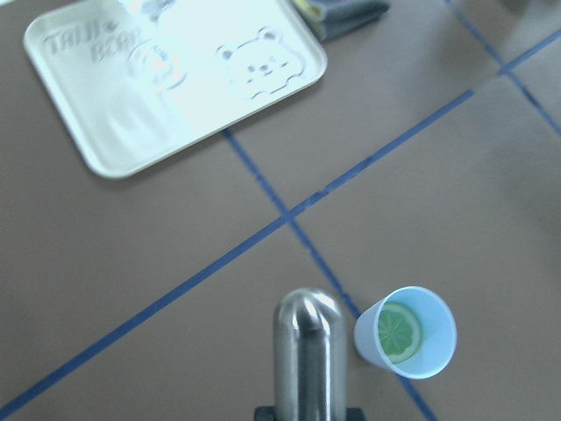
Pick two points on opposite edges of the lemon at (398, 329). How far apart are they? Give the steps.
Physical size ≈ 5.7 cm
Edges: (396, 303), (402, 361)
Size in pixels = sqrt((402 - 396)^2 + (361 - 303)^2) = 58 px
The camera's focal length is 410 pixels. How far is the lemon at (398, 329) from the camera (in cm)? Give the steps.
Distance = focal length * physical size / size in pixels = 410 * 5.7 / 58 = 40.3 cm
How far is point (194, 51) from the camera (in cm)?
49.0
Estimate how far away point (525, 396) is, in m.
0.440
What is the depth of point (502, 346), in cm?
45.3
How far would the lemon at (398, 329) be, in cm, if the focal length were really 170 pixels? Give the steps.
Distance = focal length * physical size / size in pixels = 170 * 5.7 / 58 = 16.7 cm
